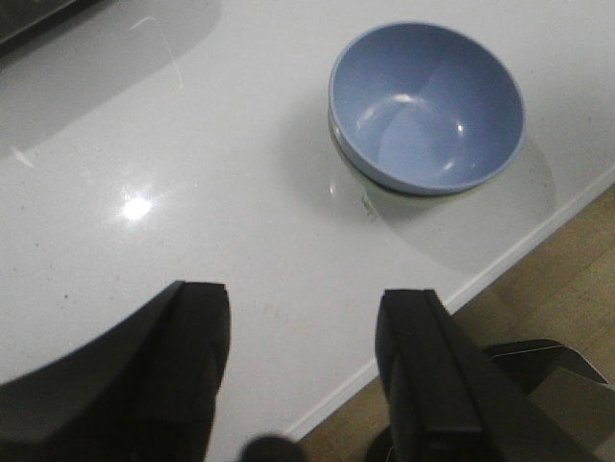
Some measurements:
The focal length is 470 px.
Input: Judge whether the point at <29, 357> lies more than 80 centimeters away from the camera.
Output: no
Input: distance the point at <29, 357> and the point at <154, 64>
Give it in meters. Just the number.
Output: 0.260
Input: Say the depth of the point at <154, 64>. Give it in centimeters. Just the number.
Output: 42.8
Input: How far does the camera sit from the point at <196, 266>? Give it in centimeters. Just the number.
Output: 35.4
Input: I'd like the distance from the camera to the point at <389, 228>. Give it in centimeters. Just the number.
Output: 35.6
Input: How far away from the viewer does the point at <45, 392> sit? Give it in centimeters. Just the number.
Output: 7.1
